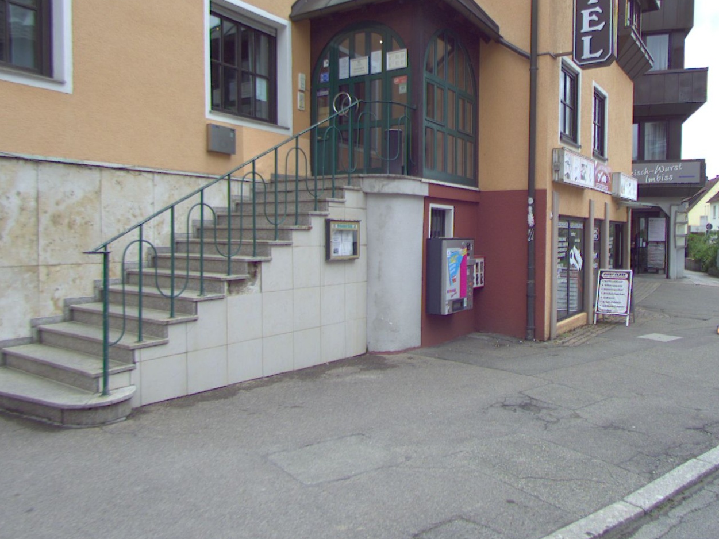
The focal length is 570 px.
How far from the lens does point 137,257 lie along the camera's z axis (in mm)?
6628

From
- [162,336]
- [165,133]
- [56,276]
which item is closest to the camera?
[162,336]

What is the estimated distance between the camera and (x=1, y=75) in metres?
5.47

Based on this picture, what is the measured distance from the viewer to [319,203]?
22.2 ft

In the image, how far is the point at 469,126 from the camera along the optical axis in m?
9.28

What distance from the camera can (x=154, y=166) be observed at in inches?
263

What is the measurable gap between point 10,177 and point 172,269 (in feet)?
5.53

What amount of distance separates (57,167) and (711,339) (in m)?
9.45

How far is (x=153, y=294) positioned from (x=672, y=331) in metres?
8.45

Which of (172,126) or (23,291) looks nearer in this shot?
(23,291)

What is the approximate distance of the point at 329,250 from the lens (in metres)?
6.75

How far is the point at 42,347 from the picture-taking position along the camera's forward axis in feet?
18.4

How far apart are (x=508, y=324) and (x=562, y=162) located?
2.58 meters

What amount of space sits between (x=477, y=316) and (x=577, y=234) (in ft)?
9.56

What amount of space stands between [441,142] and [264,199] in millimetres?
3694

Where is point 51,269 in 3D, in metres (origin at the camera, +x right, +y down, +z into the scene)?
(-3.06, 0.00, 5.91)

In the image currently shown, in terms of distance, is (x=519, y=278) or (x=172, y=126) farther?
(x=519, y=278)

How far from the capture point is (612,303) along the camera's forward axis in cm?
1076

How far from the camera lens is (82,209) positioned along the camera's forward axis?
6.10 meters

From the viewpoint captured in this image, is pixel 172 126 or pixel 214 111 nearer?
pixel 172 126

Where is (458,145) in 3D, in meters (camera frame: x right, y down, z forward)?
(1.69, -2.00, 9.45)

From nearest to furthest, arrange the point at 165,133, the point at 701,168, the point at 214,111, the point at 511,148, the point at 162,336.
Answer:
the point at 162,336 < the point at 165,133 < the point at 214,111 < the point at 511,148 < the point at 701,168

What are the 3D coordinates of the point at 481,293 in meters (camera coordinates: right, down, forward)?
(2.02, 0.38, 9.34)
